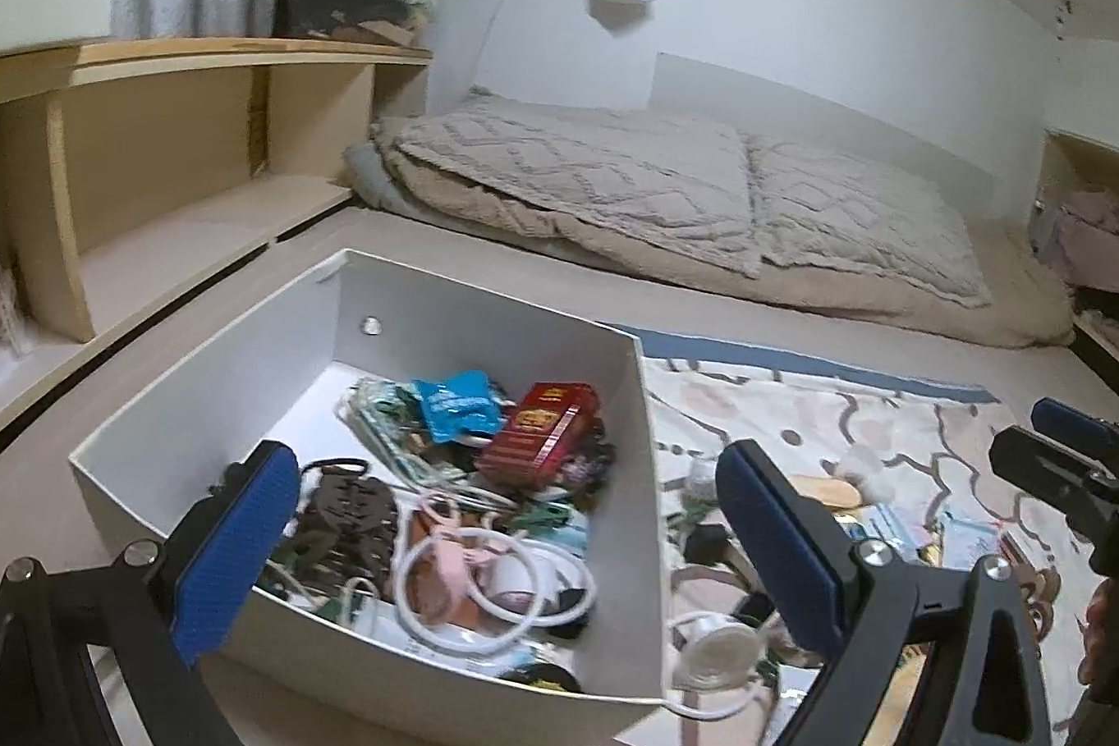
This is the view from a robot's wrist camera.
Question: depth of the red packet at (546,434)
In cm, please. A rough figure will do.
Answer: 33 centimetres

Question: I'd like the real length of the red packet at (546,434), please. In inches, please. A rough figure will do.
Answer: 4 inches

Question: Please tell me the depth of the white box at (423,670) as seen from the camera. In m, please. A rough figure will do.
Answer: 0.14 metres

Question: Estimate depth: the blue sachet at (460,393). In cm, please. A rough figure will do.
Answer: 39 centimetres

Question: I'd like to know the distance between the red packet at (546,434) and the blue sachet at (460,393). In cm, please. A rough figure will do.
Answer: 9 centimetres

